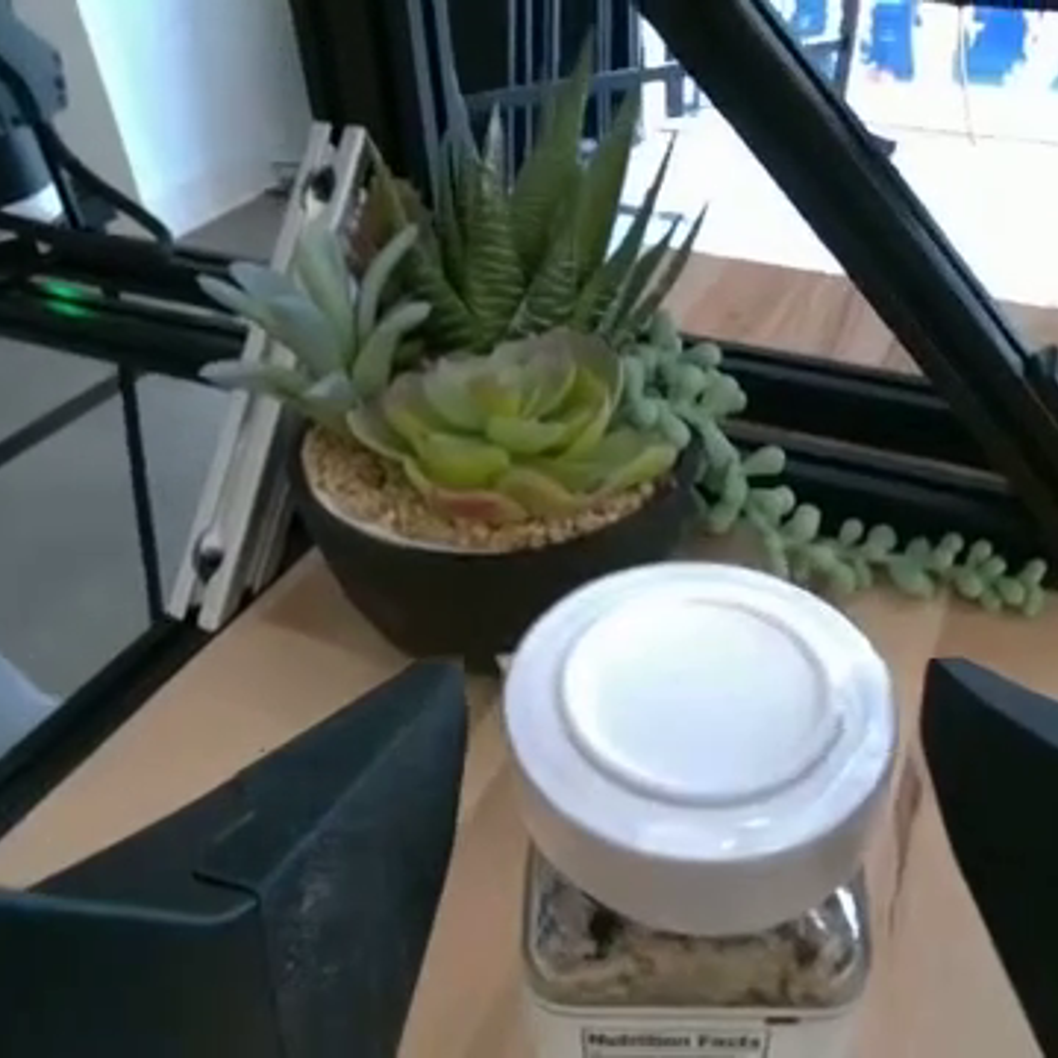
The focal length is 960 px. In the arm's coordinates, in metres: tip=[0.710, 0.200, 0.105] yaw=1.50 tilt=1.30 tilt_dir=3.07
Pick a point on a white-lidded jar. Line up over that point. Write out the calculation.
White-lidded jar: pixel (689, 706)
Spot straight below the gripper: (701, 695)
Gap right in the picture ≈ -0.002 m
Gap up in the picture ≈ -0.004 m
Picture right, in the arm's axes = (cos(yaw), sin(yaw)) = (cos(1.50), sin(1.50)) = (0.071, 0.997)
Picture up, in the arm's axes = (-sin(yaw), cos(yaw)) = (-0.997, 0.071)
Move = gap right * picture right + gap up * picture up = -0.002 * (0.071, 0.997) + (-0.004) * (-0.997, 0.071) = (0.004, -0.002) m
New position = tip + move = (0.710, 0.200) + (0.004, -0.002) = (0.714, 0.198) m
Distance to move = sqrt(0.004^2 + (-0.002)^2) = 0.004 m
Lined up before moving (within 0.02 m)? 0.004 < 0.02, so yes
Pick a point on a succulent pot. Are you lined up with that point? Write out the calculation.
Succulent pot: pixel (492, 468)
Spot straight below the gripper: (701, 695)
Gap right in the picture ≈ -0.036 m
Gap up in the picture ≈ 0.092 m
Picture right, in the arm's axes = (cos(yaw), sin(yaw)) = (cos(1.50), sin(1.50)) = (0.071, 0.997)
Picture up, in the arm's axes = (-sin(yaw), cos(yaw)) = (-0.997, 0.071)
Move = gap right * picture right + gap up * picture up = -0.036 * (0.071, 0.997) + 0.092 * (-0.997, 0.071) = (-0.094, -0.029) m
New position = tip + move = (0.710, 0.200) + (-0.094, -0.029) = (0.616, 0.171) m
Distance to move = sqrt((-0.094)^2 + (-0.029)^2) = 0.098 m
Lined up (within 0.02 m)? 0.098 >= 0.02, so no
